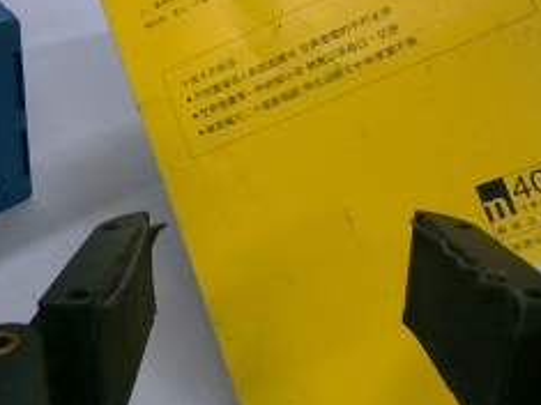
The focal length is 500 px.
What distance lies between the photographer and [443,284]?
89 mm

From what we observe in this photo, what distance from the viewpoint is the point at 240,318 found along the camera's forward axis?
0.570 ft

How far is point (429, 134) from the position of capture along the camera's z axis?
0.548 feet

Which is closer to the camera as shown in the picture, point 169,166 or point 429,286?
point 429,286

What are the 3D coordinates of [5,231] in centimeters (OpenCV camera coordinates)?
(-11.2, 1.2, 20.5)

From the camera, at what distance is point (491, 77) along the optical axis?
165mm

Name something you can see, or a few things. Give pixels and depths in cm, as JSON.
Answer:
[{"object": "yellow back cover", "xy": [364, 143], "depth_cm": 17.0}]

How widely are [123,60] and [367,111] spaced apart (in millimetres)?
93

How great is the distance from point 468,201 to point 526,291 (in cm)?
9.7

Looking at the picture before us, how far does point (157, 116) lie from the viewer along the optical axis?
0.184 meters

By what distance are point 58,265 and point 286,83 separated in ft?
0.388

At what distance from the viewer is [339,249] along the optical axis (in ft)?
0.557

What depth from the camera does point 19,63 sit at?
0.170 meters

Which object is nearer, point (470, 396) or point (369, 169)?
point (470, 396)

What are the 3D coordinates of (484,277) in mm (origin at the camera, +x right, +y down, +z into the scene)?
(33, 11, 78)

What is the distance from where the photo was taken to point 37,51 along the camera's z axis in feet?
0.946

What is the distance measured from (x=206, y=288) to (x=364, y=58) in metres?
0.097
